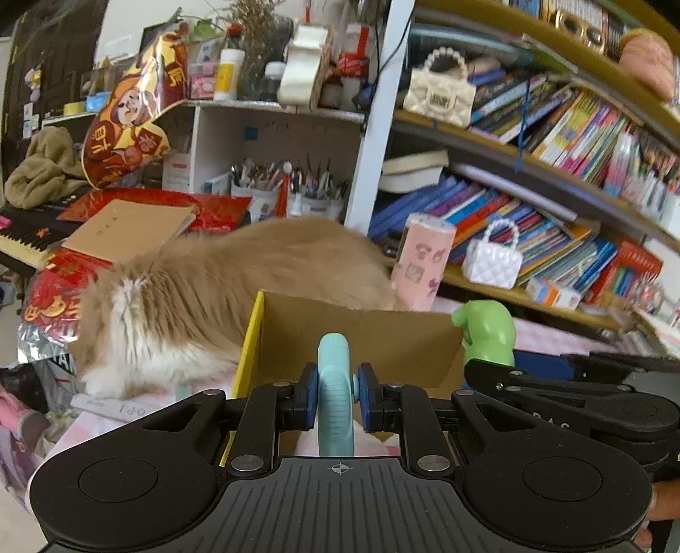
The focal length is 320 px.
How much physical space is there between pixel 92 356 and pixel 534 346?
70.9 cm

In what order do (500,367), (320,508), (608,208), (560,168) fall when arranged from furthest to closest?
(608,208) > (560,168) > (500,367) > (320,508)

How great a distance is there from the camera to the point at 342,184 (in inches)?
30.58

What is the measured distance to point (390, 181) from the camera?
593mm

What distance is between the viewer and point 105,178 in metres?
0.590

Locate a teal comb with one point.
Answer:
(335, 391)

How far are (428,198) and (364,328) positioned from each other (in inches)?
16.37

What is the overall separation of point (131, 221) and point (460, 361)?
639mm

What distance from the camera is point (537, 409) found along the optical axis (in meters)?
0.113

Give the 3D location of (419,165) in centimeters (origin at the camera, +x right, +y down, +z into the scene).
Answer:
(15.2, -25.0, 57.9)

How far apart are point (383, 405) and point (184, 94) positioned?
0.797 meters

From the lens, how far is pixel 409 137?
2.022 ft

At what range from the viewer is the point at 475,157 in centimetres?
59.6

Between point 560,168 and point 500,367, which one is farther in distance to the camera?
point 560,168

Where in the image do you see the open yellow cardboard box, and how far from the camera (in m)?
(361, 340), 0.344 m

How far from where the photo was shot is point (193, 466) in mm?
55

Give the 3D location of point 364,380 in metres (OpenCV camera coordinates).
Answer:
(0.008, 0.033, 0.115)

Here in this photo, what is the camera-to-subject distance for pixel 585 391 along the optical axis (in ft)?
0.349

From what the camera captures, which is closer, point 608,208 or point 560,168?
point 560,168
